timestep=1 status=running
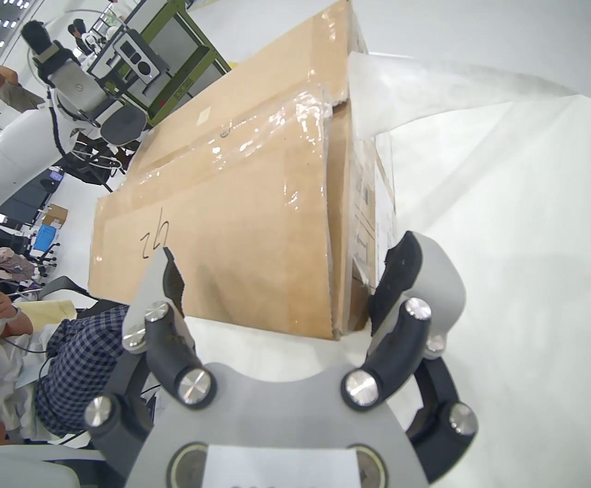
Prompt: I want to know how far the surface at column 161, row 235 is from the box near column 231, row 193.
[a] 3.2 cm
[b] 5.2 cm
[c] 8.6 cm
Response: [c]

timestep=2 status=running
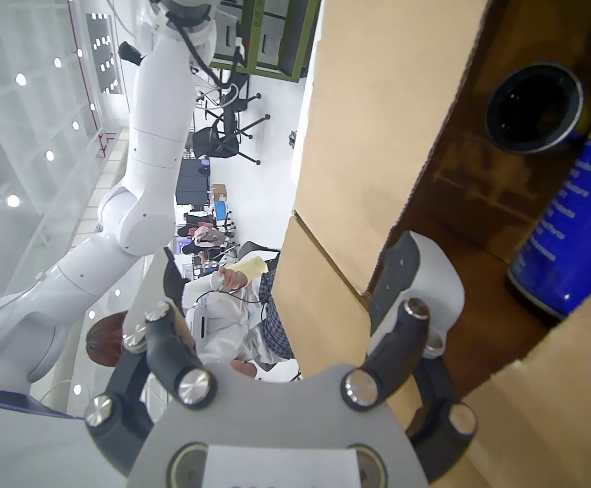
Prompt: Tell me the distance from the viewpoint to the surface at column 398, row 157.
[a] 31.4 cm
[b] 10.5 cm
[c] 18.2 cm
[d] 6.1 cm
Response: [b]

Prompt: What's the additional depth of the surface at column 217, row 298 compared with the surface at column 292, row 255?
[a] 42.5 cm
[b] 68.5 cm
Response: [b]

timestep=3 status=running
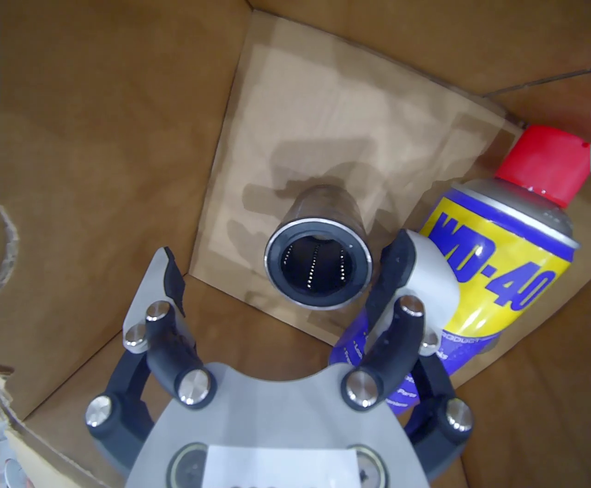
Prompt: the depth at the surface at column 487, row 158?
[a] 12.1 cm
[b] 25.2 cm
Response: [a]

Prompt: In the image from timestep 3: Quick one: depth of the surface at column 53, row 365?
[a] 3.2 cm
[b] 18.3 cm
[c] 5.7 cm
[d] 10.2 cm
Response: [d]

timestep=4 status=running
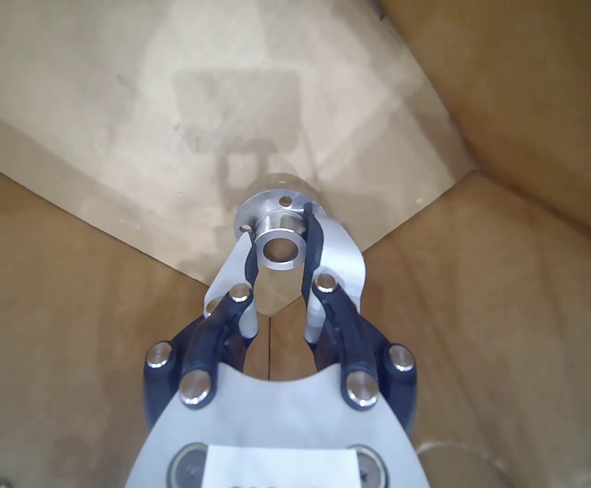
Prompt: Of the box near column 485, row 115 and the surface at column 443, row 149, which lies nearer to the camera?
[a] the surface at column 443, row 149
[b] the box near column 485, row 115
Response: [b]

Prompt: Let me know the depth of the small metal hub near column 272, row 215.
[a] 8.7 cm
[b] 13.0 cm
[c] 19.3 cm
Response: [b]

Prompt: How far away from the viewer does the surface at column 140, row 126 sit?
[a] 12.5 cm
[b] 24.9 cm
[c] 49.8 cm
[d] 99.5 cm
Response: [a]

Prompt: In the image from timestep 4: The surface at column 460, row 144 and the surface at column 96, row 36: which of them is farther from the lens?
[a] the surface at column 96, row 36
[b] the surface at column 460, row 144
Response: [b]

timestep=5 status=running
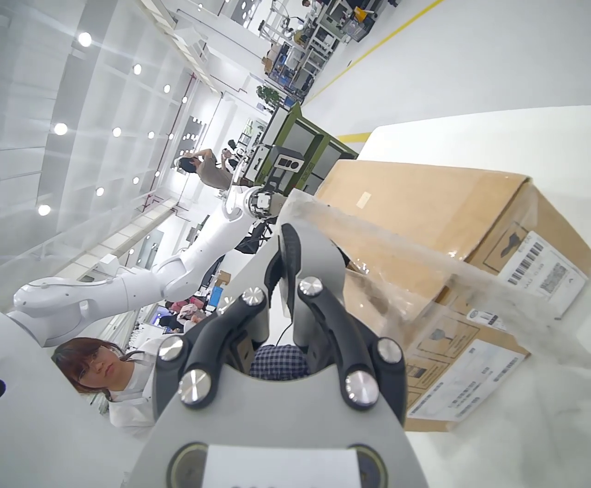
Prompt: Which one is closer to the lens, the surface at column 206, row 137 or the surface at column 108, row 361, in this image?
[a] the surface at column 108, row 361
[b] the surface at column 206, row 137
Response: [a]

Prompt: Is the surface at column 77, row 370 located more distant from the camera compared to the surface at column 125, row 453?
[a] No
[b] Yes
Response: [b]

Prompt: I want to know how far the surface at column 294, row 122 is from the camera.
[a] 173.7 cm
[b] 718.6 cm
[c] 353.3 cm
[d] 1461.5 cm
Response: [a]

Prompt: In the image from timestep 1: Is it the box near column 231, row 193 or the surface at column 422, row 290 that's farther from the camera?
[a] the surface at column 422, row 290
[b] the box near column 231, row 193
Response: [b]

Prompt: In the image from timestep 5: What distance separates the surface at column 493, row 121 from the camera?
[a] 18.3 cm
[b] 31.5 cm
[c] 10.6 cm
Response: [b]

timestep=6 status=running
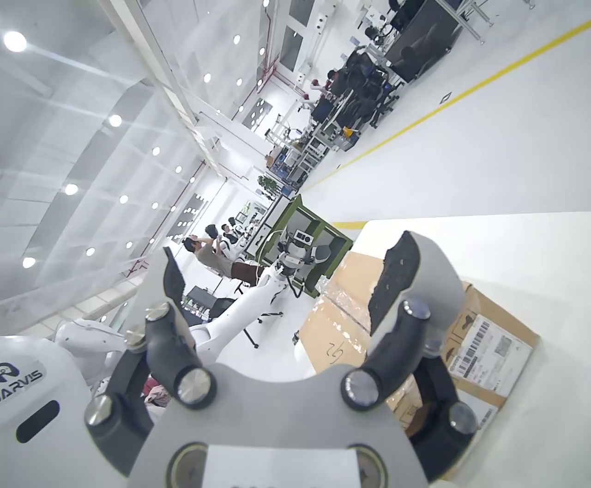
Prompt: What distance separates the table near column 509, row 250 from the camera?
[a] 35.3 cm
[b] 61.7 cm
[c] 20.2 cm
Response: [a]

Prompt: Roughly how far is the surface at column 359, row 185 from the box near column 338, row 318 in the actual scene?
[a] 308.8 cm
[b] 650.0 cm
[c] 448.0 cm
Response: [a]

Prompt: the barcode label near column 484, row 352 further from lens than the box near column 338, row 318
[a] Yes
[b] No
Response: [b]

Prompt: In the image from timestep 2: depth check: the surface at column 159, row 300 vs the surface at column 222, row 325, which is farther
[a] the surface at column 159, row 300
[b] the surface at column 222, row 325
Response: [b]

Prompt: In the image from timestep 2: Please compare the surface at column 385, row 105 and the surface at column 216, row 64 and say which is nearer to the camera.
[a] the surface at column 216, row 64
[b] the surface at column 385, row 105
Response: [b]

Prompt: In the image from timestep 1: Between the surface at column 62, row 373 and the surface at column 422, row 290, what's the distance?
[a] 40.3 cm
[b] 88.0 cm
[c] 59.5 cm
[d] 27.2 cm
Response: [b]

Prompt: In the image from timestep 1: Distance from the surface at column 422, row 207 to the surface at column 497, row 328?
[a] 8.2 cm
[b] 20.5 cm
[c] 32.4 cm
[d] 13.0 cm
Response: [d]

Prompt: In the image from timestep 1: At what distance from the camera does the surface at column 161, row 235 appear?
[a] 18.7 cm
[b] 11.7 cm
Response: [a]

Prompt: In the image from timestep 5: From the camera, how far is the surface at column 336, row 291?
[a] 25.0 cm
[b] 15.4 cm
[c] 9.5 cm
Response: [c]

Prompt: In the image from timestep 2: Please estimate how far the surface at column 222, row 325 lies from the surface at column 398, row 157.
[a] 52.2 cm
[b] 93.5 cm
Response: [b]

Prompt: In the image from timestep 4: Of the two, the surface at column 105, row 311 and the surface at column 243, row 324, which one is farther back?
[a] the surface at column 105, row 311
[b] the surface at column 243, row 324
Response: [a]

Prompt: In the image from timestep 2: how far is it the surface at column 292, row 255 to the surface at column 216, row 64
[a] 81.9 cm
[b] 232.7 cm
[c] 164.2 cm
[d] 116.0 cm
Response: [c]

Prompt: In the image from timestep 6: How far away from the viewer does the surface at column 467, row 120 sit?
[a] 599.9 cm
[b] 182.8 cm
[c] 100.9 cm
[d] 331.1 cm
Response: [b]

